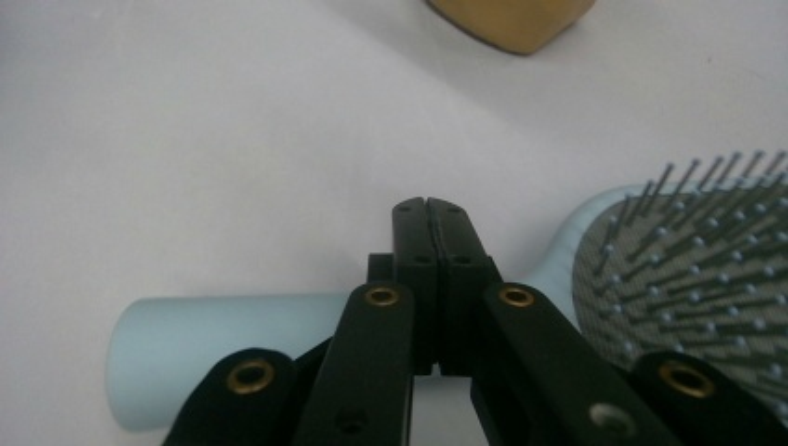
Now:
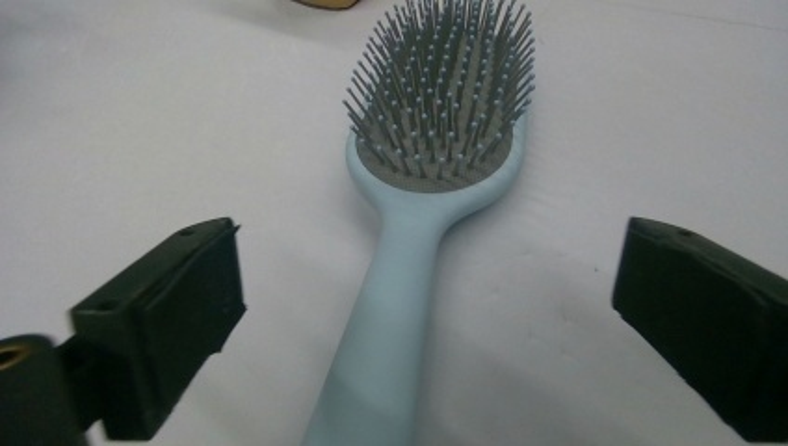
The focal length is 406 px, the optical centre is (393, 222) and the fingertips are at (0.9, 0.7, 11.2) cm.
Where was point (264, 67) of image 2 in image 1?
[410, 135]
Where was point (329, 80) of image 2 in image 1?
[512, 190]
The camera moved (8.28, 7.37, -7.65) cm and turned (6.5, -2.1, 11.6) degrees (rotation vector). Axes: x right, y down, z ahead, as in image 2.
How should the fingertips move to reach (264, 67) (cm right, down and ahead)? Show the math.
Same point in image 1: (410, 135)
Lens distortion: small
With the camera's turn undone = (410, 135) rotated by (-6.5, 2.1, -11.6) degrees = (411, 179)
Parallax in x = 411 - 264 = 147 px
Pixels from centre = 411 - 393 = 18 px
Depth = (focal length * move right - pixels from centre * move ahead) / parallax = (406 * 8.28 - 18 * (-7.65)) / 147 = (3361.68 - (-137.7)) / 147 = 3499.38 / 147 = 23.8 cm
Right of the camera = (x - centre x) * depth / focal length = (264 - 393) * 23.8 / 406 = -7.6 cm
Down from the camera = (y - centre y) * depth / focal length = (67 - 222) * 23.8 / 406 = -9.1 cm
From the fingertips = (right, down, depth) - fingertips = (-7.6, -9.1, 23.8) - (0.9, 0.7, 11.2) = (-8.5, -9.8, 12.6) cm
Is that point where the fingertips would close? no
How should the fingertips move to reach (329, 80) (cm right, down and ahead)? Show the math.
Same point in image 1: (512, 190)
Lens distortion: small
With the camera's turn undone = (512, 190) rotated by (-6.5, 2.1, -11.6) degrees = (523, 211)
Parallax in x = 523 - 329 = 194 px
Pixels from centre = 523 - 393 = 130 px
Depth = (focal length * move right - pixels from centre * move ahead) / parallax = (406 * 8.28 - 130 * (-7.65)) / 194 = (3361.68 - (-994.5)) / 194 = 4356.18 / 194 = 22.5 cm
Right of the camera = (x - centre x) * depth / focal length = (329 - 393) * 22.5 / 406 = -3.5 cm
Down from the camera = (y - centre y) * depth / focal length = (80 - 222) * 22.5 / 406 = -7.9 cm
From the fingertips = (right, down, depth) - fingertips = (-3.5, -7.9, 22.5) - (0.9, 0.7, 11.2) = (-4.4, -8.6, 11.3) cm
Is that point where the fingertips would close? no
